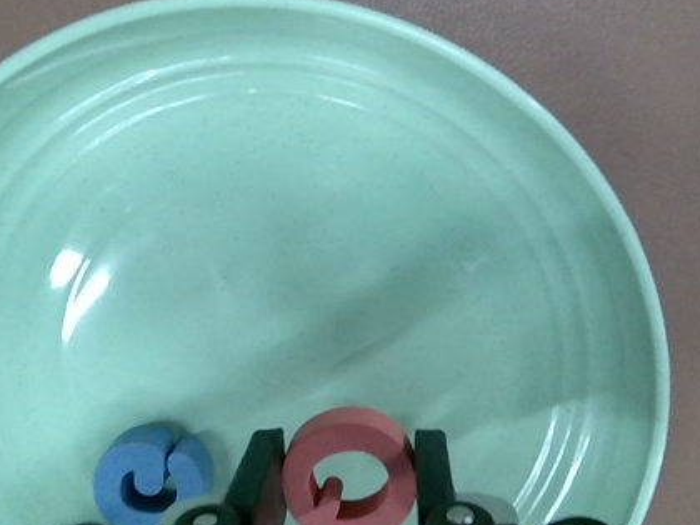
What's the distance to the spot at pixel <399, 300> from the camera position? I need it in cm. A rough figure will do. 17 centimeters
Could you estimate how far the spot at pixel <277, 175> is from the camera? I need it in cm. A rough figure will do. 17 centimeters
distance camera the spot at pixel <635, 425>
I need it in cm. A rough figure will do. 16 centimeters
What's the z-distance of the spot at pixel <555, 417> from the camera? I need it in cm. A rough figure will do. 17 centimeters
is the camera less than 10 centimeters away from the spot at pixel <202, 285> no
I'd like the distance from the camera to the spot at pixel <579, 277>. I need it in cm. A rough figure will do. 16 centimeters
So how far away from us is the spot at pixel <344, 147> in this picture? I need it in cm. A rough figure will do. 16 centimeters
